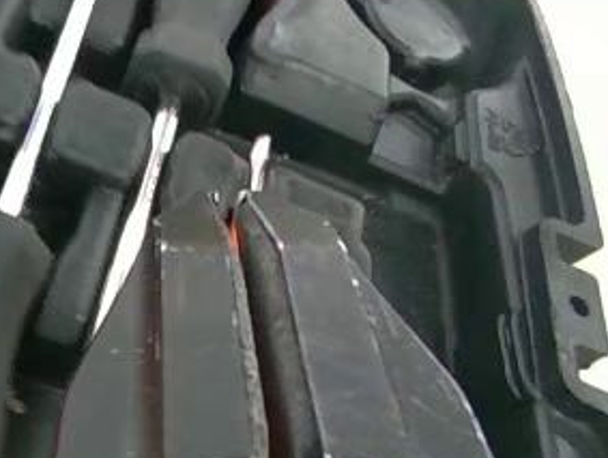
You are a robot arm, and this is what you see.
**Question:** what depth is point (99,31) at
**Answer:** Point (99,31) sits about 17.4cm away.

**Question:** Work out how far point (80,162) is from the camera's viewpoint.
**Answer:** I'd estimate 14.6cm.

**Question:** farther from camera: point (87,424) than point (540,233)? Reply YES or NO.
**Answer:** NO

**Question:** Measure point (334,366) to point (22,207), straight line.
**Answer:** They're about 9.0cm apart.

**Question:** From this vantage point, how far off is point (334,366)?
**Answer:** Close to 6.6cm.

**Question:** Looking from the camera, how much further away is point (377,140) than point (22,207)?
**Answer:** About 6.3cm further away.

**Question:** Point (377,140) from point (540,233), distance?
**Answer:** Estimated: 4.1cm.

**Question:** How far is point (80,162) from point (87,424)?
**Answer:** Close to 9.3cm.

